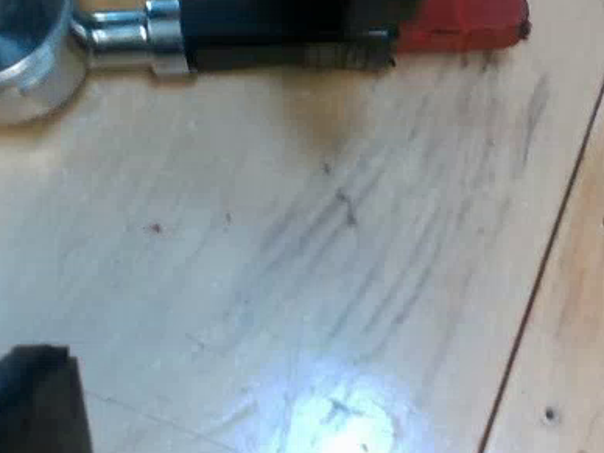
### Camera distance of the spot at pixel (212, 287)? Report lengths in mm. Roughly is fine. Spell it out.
Three hundred seven millimetres.

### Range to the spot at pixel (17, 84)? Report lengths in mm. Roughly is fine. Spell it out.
Two hundred ninety-nine millimetres.

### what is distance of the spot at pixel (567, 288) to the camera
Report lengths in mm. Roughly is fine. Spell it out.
Three hundred fourteen millimetres.

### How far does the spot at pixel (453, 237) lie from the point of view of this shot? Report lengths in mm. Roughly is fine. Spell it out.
Three hundred eighteen millimetres.

